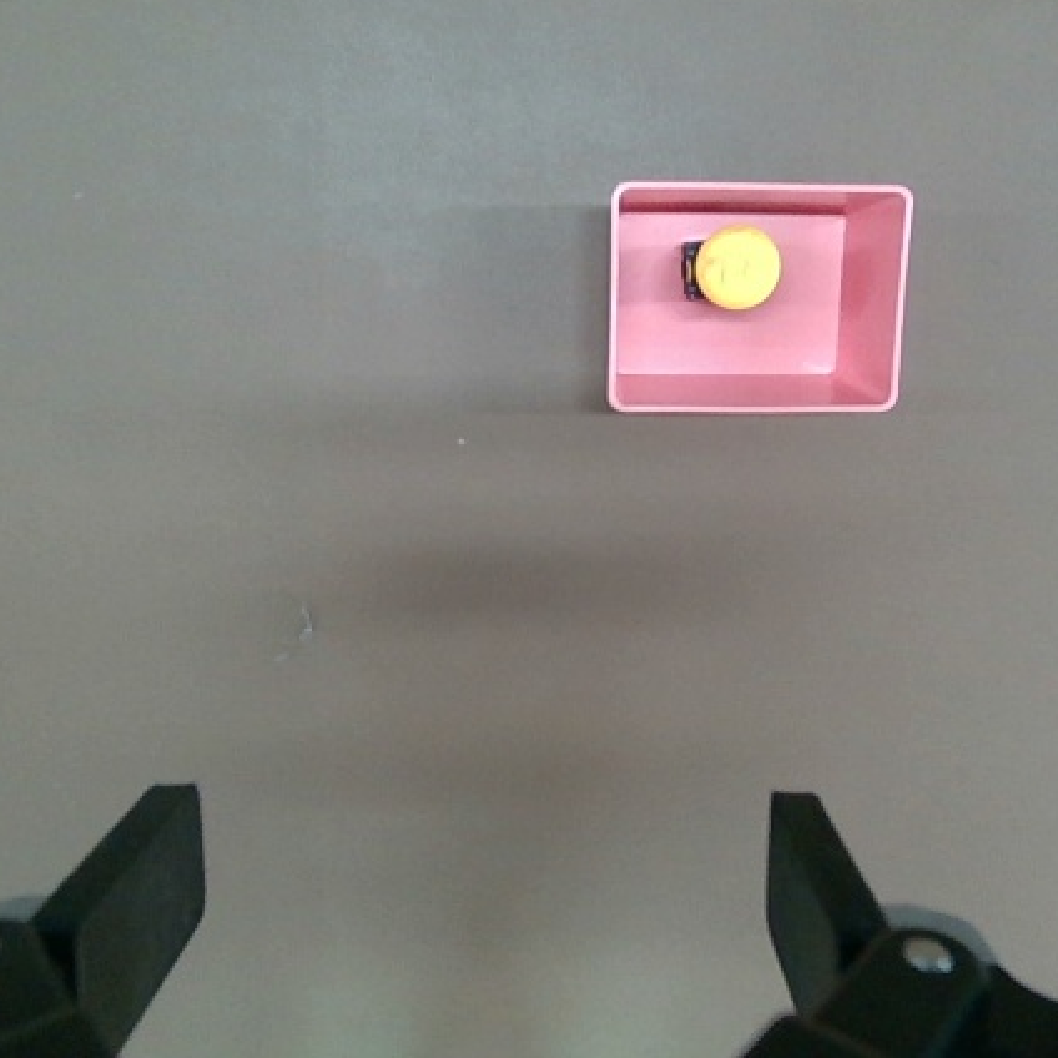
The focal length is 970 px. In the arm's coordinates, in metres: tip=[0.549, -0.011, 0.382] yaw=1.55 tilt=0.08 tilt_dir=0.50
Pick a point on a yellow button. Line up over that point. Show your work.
Yellow button: at (737, 260)
Where the gripper would land: (502, 442)
Error right in the picture ≈ 0.110 m
Error up in the picture ≈ 0.096 m
Picture right, in the arm's axes = (cos(yaw), sin(yaw)) = (cos(1.55), sin(1.55)) = (0.021, 1.000)
Picture up, in the arm's axes = (-sin(yaw), cos(yaw)) = (-1.000, 0.021)
Move = error right × picture right + error up × picture up = 0.110 × (0.021, 1.000) + 0.096 × (-1.000, 0.021) = (-0.094, 0.112) m
New position = tip + move = (0.549, -0.011) + (-0.094, 0.112) = (0.455, 0.101) m
Length of the move = √((-0.094)² + 0.112²) = 0.146 m
Lined up before moving (within 0.02 m)? 0.146 ≥ 0.02, so no
